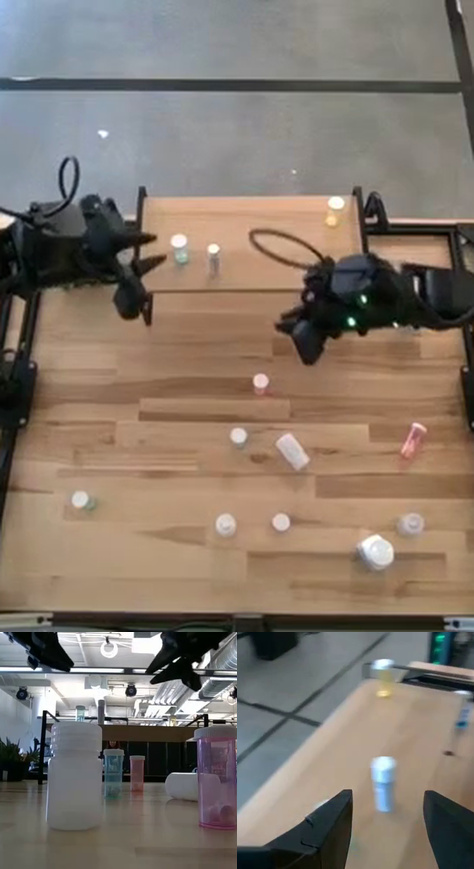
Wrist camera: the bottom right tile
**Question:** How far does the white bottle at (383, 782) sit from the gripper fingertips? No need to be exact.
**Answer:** 115mm

